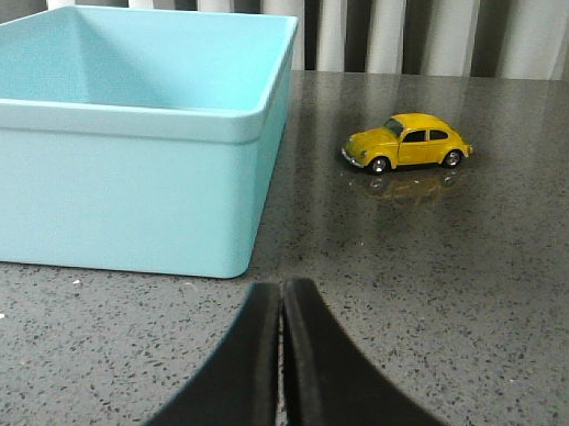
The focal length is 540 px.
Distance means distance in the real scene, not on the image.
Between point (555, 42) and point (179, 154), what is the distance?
0.631 meters

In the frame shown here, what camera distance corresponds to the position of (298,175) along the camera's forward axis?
17.61 inches

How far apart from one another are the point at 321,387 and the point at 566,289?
0.949ft

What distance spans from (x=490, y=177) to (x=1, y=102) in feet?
1.196

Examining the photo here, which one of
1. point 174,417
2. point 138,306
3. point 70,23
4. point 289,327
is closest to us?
point 174,417

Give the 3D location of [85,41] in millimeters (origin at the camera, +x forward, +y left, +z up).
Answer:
(554, 206, 178)

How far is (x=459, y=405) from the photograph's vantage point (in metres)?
0.243

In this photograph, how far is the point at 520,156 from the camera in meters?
0.492

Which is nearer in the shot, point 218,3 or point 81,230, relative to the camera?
point 81,230

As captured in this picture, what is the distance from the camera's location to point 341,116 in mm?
584

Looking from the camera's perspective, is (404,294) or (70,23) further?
(70,23)

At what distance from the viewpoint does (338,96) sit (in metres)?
0.655

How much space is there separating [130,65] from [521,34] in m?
0.507

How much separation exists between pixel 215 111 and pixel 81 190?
0.318 metres

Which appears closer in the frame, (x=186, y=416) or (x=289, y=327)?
(x=186, y=416)

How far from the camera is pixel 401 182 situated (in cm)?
43.7

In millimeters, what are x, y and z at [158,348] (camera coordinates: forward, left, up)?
(266, 60, -65)

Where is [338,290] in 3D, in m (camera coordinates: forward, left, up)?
(0.310, -0.031, -0.044)

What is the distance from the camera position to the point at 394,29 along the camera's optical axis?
2.374ft

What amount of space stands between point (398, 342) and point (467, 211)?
15.8cm

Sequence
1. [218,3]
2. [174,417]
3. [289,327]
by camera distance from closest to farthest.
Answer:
[174,417] → [289,327] → [218,3]

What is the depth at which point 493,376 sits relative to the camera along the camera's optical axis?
10.14 inches

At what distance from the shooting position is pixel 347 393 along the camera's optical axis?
73 mm
